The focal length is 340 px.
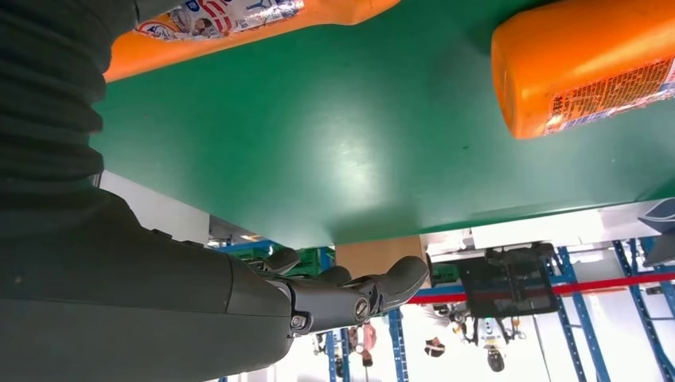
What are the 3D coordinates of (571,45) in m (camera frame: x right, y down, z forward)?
(0.143, -0.091, 0.206)

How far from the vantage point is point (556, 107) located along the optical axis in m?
0.222

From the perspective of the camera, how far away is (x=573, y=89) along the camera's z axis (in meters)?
0.210

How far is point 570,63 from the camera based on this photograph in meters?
0.204

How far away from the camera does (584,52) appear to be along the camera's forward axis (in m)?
0.202

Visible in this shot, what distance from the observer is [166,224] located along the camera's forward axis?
4.313 ft

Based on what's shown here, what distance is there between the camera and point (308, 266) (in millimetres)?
2650

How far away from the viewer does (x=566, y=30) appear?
0.211 meters

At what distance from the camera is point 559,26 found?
0.701 ft

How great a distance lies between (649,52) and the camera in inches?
7.57

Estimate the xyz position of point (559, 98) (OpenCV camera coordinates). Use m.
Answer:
(0.142, -0.061, 0.215)
